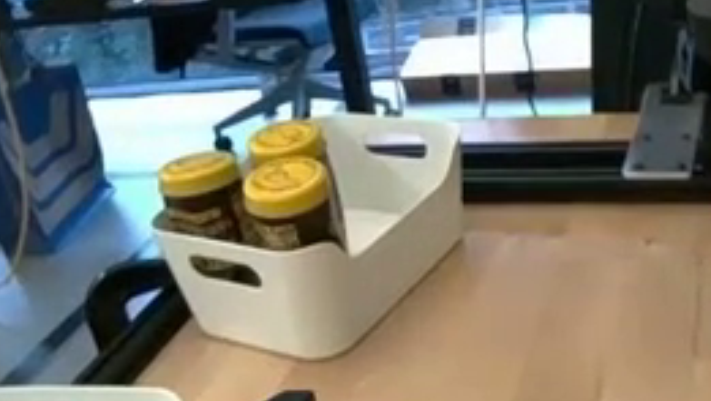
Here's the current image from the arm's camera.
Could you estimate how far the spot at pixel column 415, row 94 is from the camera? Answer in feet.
11.1 feet
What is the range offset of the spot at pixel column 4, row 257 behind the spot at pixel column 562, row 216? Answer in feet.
7.3 feet
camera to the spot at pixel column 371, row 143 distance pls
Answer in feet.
2.2 feet
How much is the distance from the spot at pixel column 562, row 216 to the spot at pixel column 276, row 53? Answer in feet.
8.5 feet
